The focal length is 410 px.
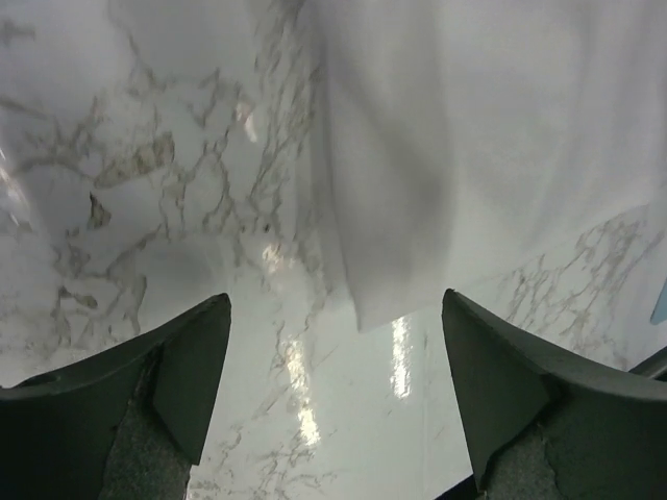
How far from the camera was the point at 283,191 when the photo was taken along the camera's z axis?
0.154 meters

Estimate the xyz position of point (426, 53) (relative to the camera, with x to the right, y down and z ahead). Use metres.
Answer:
(0.034, -0.077, 0.158)

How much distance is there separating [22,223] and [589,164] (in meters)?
0.263

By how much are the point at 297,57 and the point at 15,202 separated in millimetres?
96

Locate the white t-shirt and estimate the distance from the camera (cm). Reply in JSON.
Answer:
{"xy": [469, 135], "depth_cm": 18.0}

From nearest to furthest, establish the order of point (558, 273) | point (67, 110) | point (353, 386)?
point (67, 110), point (353, 386), point (558, 273)

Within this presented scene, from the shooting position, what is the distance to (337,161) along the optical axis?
0.522 feet

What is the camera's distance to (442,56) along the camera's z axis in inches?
6.39

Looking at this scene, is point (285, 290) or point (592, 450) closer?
point (592, 450)

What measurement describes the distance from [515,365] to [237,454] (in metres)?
0.158

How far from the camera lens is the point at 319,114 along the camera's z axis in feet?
0.486

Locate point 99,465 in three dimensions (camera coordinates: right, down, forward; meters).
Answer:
(-0.041, 0.036, 0.069)

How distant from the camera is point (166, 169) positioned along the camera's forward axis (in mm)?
132

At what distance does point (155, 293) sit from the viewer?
14.6 cm

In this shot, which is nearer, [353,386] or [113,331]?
[113,331]

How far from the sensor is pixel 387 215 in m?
0.181

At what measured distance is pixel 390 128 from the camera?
164 mm

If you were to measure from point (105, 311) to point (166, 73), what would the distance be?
82 mm
